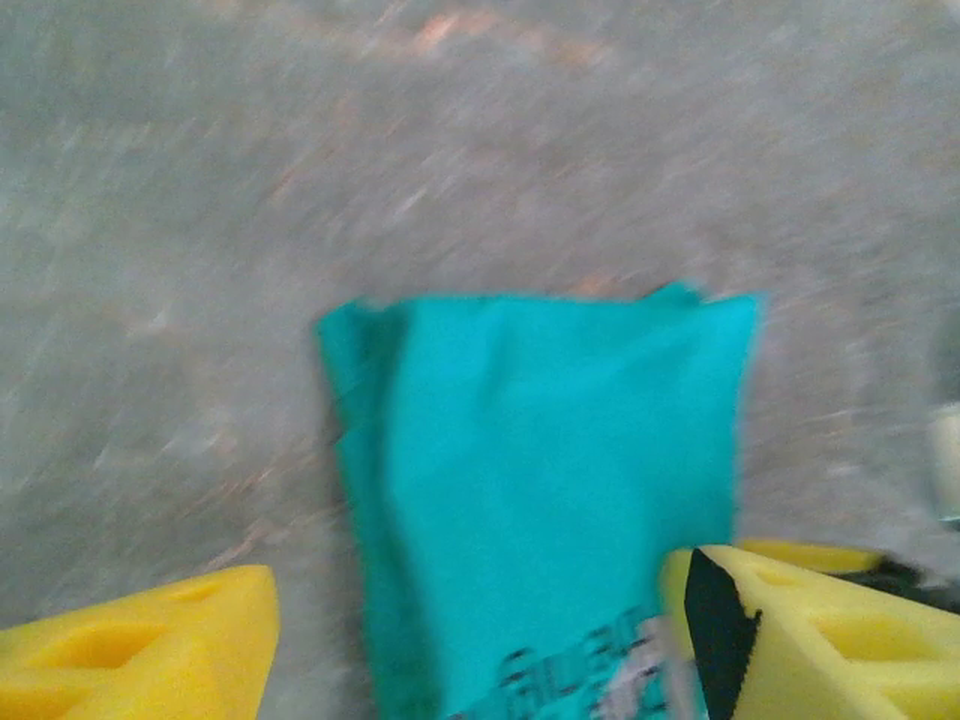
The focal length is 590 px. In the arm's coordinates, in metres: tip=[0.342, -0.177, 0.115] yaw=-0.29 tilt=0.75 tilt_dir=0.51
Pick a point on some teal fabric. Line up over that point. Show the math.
Teal fabric: pixel (537, 443)
Spot straight below the gripper: (300, 493)
Error right in the image ~ 0.071 m
Error up in the image ~ 0.013 m
Image right, in the arm's axes = (cos(yaw), sin(yaw)) = (cos(-0.29), sin(-0.29)) = (0.958, -0.286)
Image up, in the arm's axes = (-sin(yaw), cos(yaw)) = (0.286, 0.958)
Move = error right * image right + error up * image up = 0.071 * (0.958, -0.286) + 0.013 * (0.286, 0.958) = (0.072, -0.008) m
New position = tip + move = (0.342, -0.177) + (0.072, -0.008) = (0.414, -0.185) m
Distance to move = sqrt(0.072**2 + (-0.008)**2) = 0.072 m
Lined up before the move (within 0.02 m)? 0.072 >= 0.02, so no
